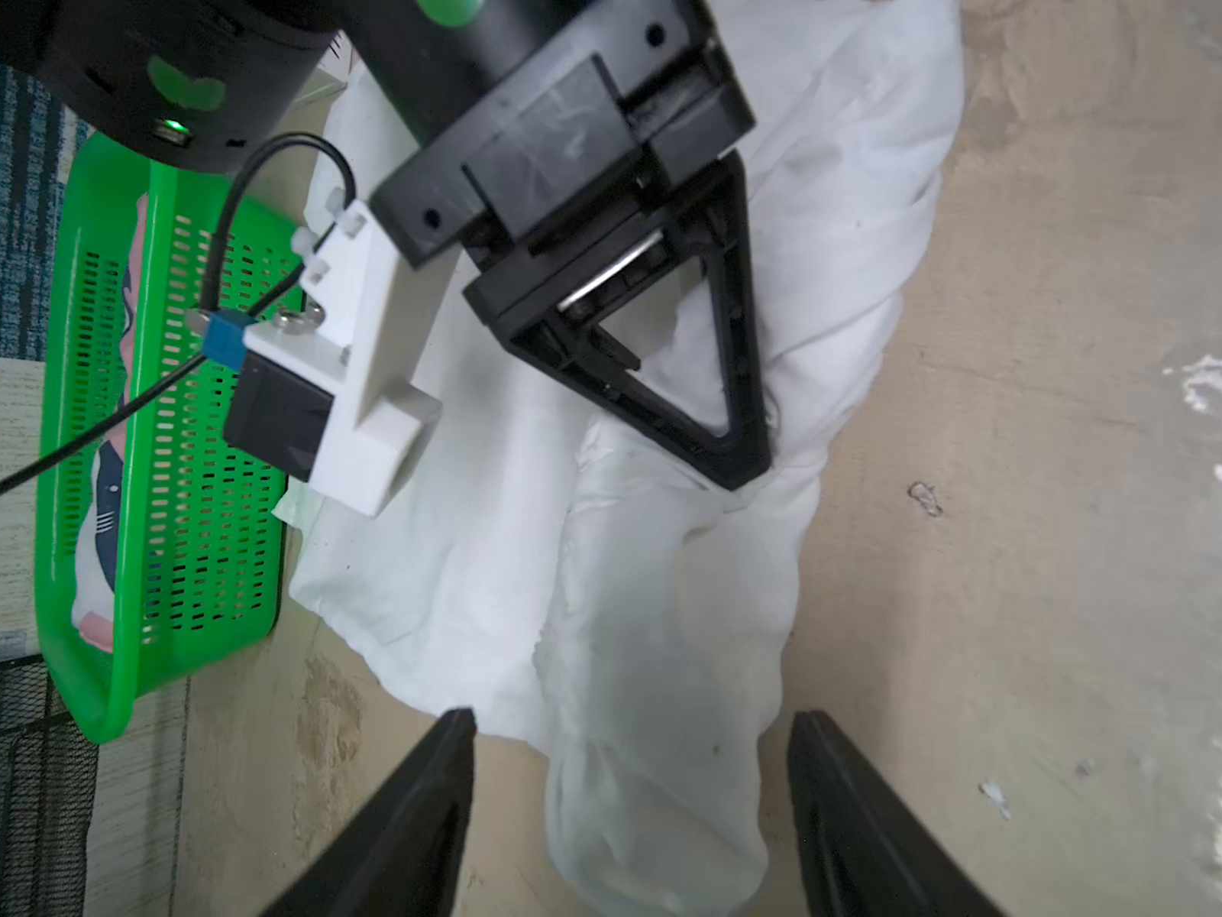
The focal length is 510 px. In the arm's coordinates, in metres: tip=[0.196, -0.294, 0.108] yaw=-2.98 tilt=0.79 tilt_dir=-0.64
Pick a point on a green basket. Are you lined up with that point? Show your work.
Green basket: pixel (196, 600)
Spot straight below the gripper: (809, 619)
Gap right in the image ≈ -0.371 m
Gap up in the image ≈ -0.026 m (measured in the arm's xy plane; from this camera angle, the point appears above the landing spot)
Image right, in the arm's axes = (cos(yaw), sin(yaw)) = (cos(-2.98), sin(-2.98)) = (-0.987, -0.161)
Image up, in the arm's axes = (-sin(yaw), cos(yaw)) = (0.161, -0.987)
Move = gap right × image right + gap up × image up = -0.371 × (-0.987, -0.161) + (-0.026) × (0.161, -0.987) = (0.362, 0.085) m
Target = tip + move = (0.196, -0.294) + (0.362, 0.085) = (0.558, -0.209) m
Length of the move = √(0.362² + 0.085²) = 0.372 m
Lined up (within 0.02 m)? 0.372 ≥ 0.02, so no
